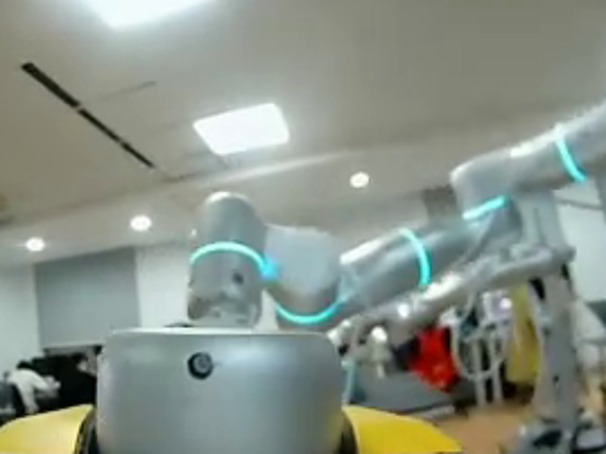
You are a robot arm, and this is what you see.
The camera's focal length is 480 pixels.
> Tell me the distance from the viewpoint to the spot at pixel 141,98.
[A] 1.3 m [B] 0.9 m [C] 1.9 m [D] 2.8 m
[D]
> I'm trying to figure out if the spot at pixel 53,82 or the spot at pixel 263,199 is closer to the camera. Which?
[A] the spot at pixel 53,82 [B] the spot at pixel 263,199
[A]
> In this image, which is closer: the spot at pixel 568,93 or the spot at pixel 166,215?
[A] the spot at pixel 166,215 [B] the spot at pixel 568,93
[B]
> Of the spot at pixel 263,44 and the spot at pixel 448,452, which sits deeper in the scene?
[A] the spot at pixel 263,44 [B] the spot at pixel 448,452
[A]
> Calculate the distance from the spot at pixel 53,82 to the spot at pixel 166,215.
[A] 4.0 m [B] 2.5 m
[B]
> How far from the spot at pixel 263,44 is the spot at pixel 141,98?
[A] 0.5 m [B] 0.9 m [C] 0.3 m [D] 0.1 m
[B]
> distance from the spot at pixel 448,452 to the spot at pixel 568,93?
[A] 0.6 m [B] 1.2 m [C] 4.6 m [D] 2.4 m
[C]
